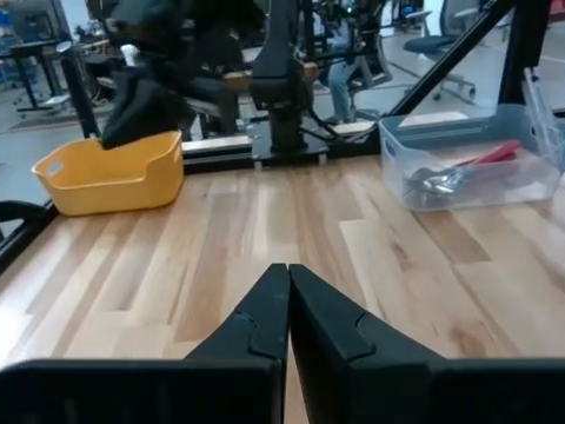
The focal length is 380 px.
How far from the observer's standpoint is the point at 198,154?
0.686 m

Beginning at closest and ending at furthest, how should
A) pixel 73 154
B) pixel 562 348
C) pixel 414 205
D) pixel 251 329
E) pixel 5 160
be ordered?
pixel 251 329 → pixel 562 348 → pixel 414 205 → pixel 73 154 → pixel 5 160

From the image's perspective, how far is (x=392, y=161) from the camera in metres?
0.498

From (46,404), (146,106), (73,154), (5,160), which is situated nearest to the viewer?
(46,404)

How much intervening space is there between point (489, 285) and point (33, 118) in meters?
6.255

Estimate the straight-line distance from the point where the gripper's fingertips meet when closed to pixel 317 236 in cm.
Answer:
34.1

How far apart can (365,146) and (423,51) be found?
155.55 inches

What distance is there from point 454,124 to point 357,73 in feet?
8.352

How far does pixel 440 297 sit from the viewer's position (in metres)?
0.345

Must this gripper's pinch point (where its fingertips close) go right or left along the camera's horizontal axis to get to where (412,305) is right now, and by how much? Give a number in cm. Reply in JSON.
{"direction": "right", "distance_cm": 11.0}

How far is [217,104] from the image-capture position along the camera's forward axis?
349 millimetres

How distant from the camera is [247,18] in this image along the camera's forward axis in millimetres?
437

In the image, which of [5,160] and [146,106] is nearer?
[146,106]

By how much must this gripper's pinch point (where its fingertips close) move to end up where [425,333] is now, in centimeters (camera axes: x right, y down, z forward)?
(11.1, 7.7, 20.1)

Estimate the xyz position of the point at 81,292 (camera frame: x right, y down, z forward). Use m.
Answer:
(-0.215, 0.086, 0.391)

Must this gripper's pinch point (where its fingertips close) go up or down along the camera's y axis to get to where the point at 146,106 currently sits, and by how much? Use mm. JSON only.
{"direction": "up", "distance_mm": 122}

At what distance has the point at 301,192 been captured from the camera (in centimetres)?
55.2

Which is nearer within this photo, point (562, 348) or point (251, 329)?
point (251, 329)

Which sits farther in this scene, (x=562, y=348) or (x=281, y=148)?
(x=281, y=148)

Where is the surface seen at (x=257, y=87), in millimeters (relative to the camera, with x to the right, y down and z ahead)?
(-40, -190, 582)

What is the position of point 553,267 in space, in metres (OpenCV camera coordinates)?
(0.250, 0.052, 0.367)

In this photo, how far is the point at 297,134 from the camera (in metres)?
0.636

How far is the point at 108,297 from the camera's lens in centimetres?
38.2

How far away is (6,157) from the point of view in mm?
3762

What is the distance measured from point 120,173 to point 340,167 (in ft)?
1.228

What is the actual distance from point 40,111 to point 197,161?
5.993m

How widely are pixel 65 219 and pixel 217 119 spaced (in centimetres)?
33.1
